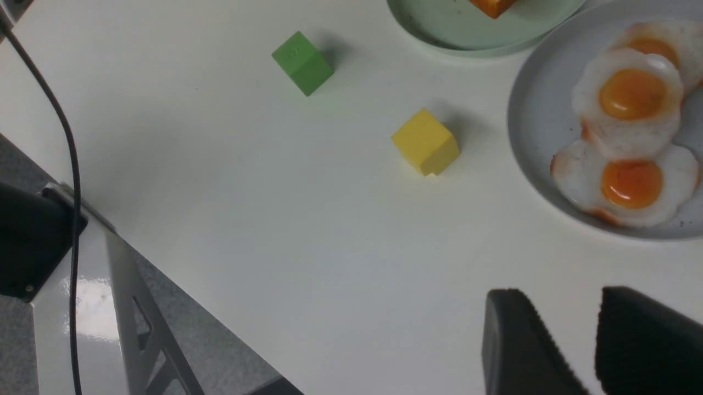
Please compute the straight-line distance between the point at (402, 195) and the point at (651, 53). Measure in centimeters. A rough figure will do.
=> Best guess: 20 cm.
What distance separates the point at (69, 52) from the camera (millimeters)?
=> Estimated at 631 mm.
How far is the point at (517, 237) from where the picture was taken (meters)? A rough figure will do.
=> Its depth is about 0.36 m.
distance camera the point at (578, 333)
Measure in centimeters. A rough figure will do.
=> 33 cm.
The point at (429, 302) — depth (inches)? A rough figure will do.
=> I'd say 14 in.
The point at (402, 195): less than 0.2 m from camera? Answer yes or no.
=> no
